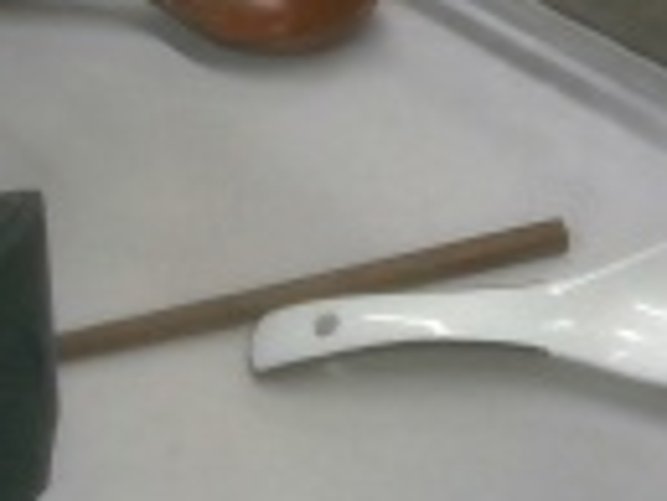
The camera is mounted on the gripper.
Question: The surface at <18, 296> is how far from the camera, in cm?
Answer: 8.8

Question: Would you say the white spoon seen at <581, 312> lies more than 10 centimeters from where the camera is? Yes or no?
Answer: Yes

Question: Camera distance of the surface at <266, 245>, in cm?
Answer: 28.4

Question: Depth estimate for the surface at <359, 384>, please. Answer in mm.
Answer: 257

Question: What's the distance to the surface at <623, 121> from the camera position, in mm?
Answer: 292

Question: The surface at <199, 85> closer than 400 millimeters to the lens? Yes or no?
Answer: Yes

